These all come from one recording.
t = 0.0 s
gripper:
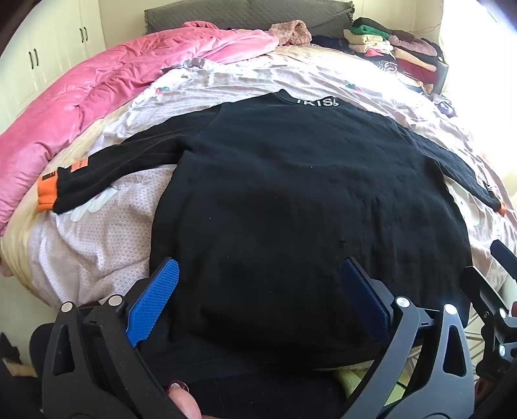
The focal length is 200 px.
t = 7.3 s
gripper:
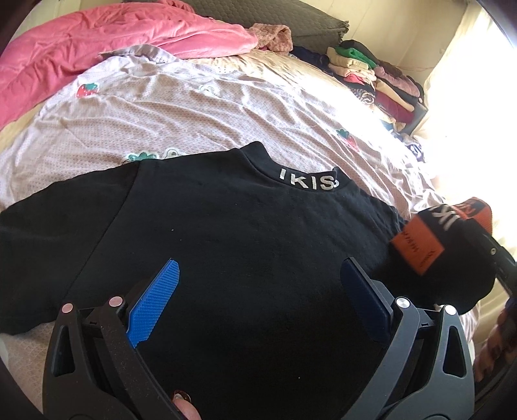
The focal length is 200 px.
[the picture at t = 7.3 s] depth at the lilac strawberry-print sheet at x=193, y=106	26.8 cm
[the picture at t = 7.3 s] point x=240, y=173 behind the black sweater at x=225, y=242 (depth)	4.5 cm
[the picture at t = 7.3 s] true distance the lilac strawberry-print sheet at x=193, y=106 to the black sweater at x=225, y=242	22.6 cm
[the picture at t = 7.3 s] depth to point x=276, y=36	108.7 cm
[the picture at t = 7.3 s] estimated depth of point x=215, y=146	23.1 cm
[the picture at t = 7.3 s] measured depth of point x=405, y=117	135.1 cm
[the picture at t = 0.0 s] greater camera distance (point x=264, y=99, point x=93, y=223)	Point x=264, y=99
